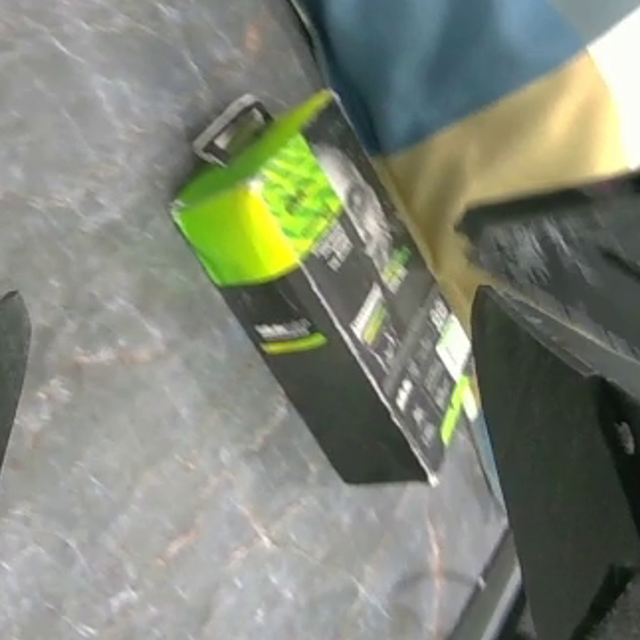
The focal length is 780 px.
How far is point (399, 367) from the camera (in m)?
0.386
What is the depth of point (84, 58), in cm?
34.8
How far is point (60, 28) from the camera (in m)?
0.342
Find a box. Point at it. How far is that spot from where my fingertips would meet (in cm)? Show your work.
Where the fingertips would meet: pixel (248, 312), depth ≈ 14.9 cm
Box: pixel (292, 226), depth ≈ 34.4 cm
Ahead = object depth − fingertip depth = 34.4 − 14.9 = 19.5 cm
Right of the fingertips ≈ 1.7 cm
Down from the fingertips ≈ -1.3 cm
Total distance = √(ahead² + right² + down²) = √(19.5² + 1.7² + (-1.3)²) = 19.6 cm
